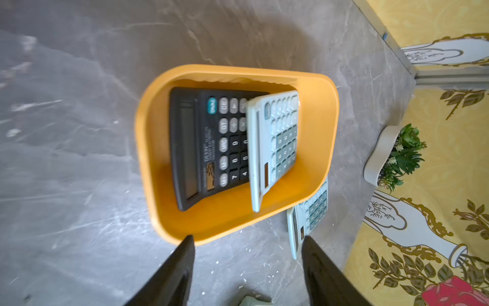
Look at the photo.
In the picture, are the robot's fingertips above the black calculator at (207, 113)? no
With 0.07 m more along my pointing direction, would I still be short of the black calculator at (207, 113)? yes
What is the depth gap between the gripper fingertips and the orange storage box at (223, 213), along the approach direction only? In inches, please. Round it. approximately 4 in
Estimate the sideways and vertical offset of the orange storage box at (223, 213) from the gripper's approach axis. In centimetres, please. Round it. left 3 cm / down 7 cm
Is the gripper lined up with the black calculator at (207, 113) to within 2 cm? no
